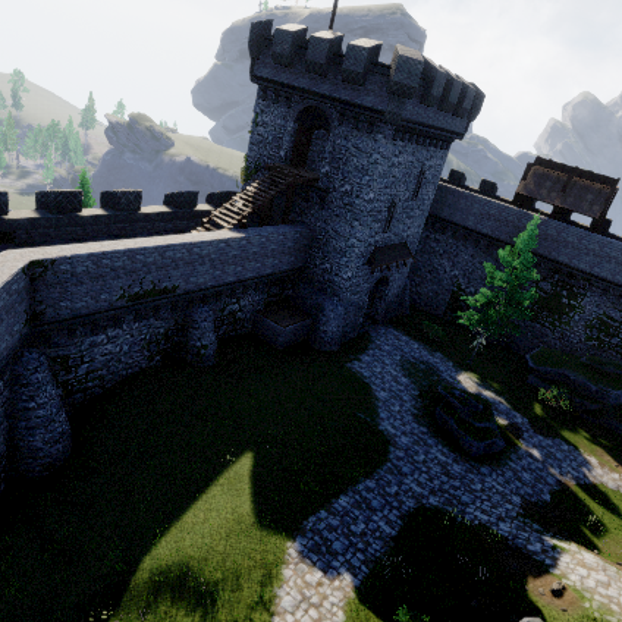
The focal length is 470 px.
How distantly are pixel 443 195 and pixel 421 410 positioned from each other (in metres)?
19.8

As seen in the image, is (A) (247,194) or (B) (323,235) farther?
(B) (323,235)

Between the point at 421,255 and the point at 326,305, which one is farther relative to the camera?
the point at 421,255

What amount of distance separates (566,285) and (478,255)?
6.99m

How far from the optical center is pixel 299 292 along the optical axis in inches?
1217

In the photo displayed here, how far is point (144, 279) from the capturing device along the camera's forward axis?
20.9 metres

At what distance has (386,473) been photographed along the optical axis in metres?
20.4

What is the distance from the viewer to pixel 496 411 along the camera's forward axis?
2727cm

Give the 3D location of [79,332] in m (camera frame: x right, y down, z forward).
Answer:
(-9.53, 0.89, 20.11)

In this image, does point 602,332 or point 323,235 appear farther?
point 602,332

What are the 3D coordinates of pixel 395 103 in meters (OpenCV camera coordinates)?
(4.45, -10.79, 24.42)

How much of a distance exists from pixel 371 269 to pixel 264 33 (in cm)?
1535

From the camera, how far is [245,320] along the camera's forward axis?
94.7ft

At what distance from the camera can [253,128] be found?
102 ft

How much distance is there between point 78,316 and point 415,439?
16.1 m

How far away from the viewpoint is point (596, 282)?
1296 inches

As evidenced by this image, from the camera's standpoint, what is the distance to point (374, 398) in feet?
84.4

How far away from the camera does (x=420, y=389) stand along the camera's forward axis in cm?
2792

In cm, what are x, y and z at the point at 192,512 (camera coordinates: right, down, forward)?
(-430, 743, 1742)

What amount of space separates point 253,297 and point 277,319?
204 centimetres

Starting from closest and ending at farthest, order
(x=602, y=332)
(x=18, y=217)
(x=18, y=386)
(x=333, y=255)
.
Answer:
(x=18, y=386)
(x=18, y=217)
(x=333, y=255)
(x=602, y=332)

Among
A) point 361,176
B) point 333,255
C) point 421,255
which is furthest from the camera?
point 421,255

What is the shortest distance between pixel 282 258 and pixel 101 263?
11.4 m
